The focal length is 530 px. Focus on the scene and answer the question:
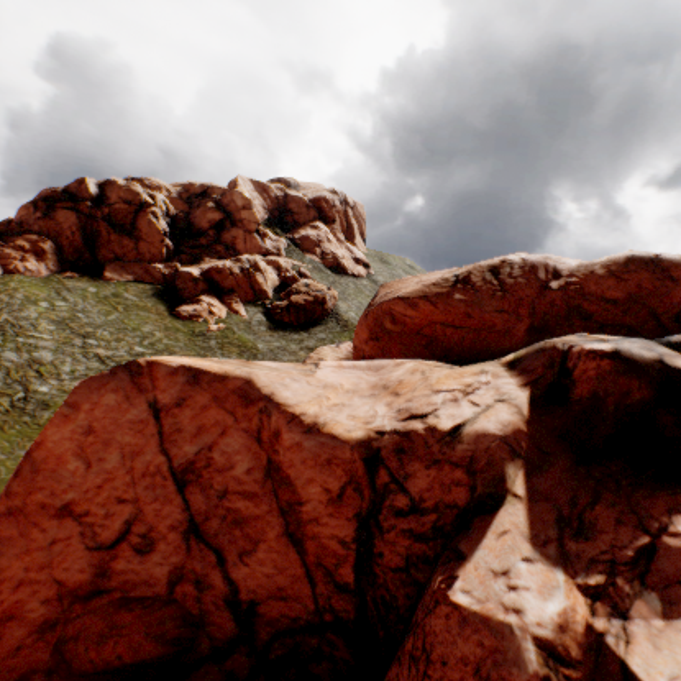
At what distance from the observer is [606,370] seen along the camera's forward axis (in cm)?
1698

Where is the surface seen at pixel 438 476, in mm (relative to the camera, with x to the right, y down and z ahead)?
(3156, 4262, 16246)

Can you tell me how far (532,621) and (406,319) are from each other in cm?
1686

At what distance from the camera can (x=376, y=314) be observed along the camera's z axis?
28.4 meters

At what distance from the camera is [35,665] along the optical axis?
1864 centimetres

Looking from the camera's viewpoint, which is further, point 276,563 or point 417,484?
point 276,563

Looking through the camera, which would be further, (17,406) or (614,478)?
(17,406)

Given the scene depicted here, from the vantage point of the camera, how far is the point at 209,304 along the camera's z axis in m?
63.1

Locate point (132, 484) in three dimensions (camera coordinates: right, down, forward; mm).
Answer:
(-7061, 5006, 19558)

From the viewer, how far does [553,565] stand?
42.9 ft

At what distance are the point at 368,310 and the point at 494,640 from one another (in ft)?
69.2

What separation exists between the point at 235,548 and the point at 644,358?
15397 millimetres

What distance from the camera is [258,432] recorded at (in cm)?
1915

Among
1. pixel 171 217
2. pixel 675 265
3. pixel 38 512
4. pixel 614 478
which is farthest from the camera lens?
pixel 171 217

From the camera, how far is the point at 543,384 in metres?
19.1

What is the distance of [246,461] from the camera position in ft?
62.8

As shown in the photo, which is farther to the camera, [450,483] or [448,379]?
[448,379]

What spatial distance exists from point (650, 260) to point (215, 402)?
64.0ft

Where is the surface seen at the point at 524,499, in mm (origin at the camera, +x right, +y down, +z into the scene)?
(5476, 4705, 14994)

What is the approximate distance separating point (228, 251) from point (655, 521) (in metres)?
68.8

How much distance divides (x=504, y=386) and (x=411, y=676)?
1026 cm

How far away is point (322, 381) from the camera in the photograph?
20.7 m

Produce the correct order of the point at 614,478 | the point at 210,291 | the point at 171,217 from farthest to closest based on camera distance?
the point at 171,217 → the point at 210,291 → the point at 614,478
